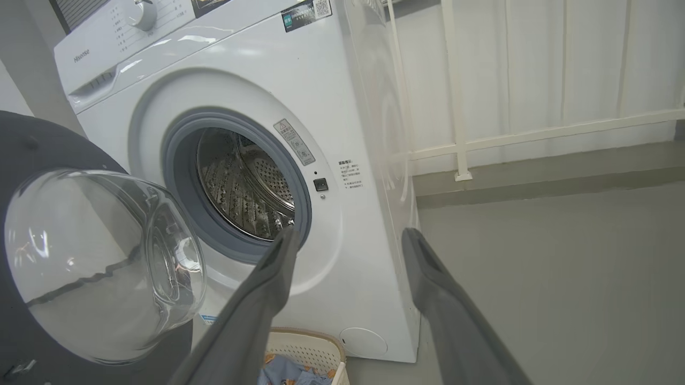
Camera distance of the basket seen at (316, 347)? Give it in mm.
Depth: 556 millimetres.
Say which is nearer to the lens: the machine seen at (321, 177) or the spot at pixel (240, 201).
Pretty sure it's the machine seen at (321, 177).
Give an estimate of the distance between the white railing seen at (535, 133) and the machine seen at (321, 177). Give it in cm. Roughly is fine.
Around 98 centimetres.
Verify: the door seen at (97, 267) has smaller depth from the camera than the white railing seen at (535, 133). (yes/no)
Yes
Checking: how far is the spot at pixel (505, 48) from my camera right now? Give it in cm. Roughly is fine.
It's about 92 centimetres away.
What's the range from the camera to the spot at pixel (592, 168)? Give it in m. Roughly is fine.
I'd say 0.96 metres.
